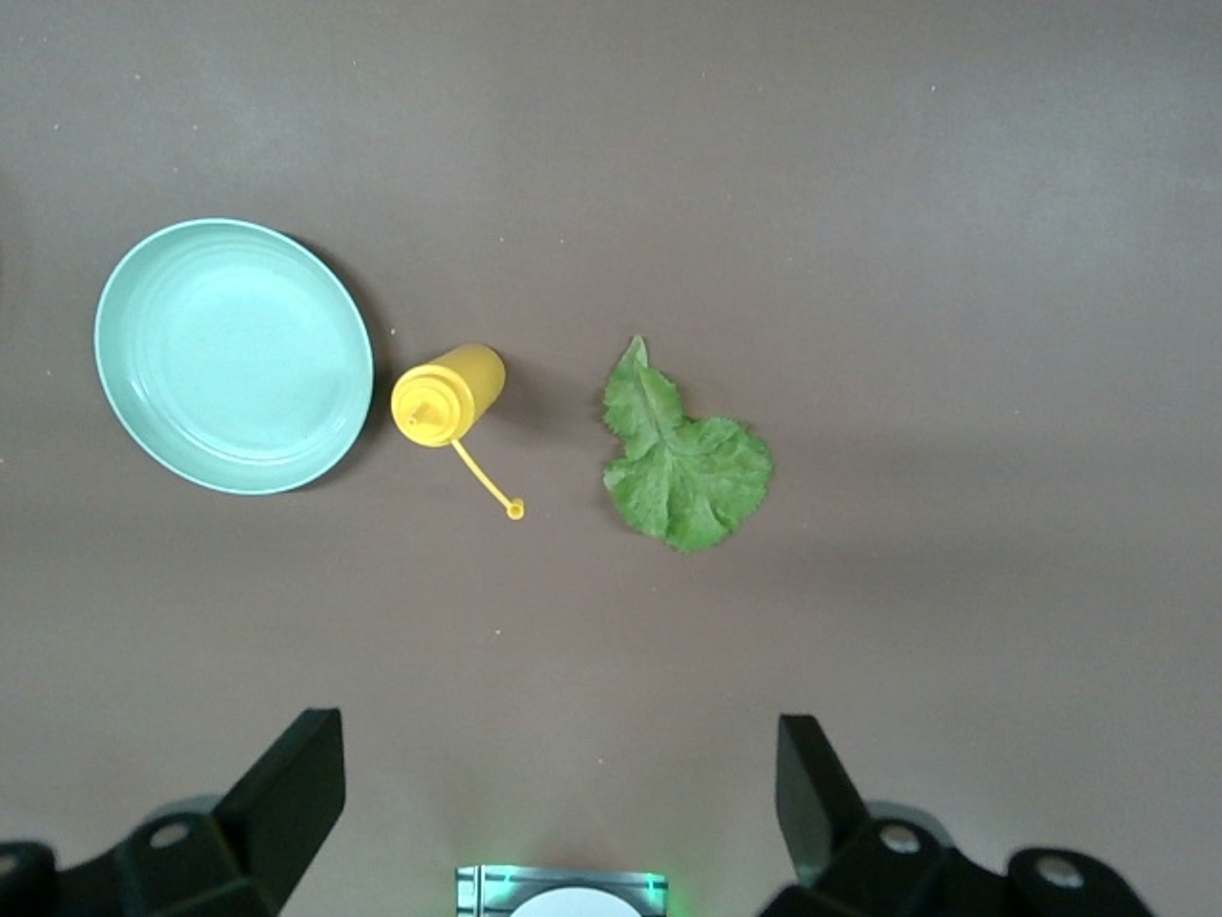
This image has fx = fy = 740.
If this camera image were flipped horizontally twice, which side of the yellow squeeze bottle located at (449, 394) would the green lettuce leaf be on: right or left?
Right
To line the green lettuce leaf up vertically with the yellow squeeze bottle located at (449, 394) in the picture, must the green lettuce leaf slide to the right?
No
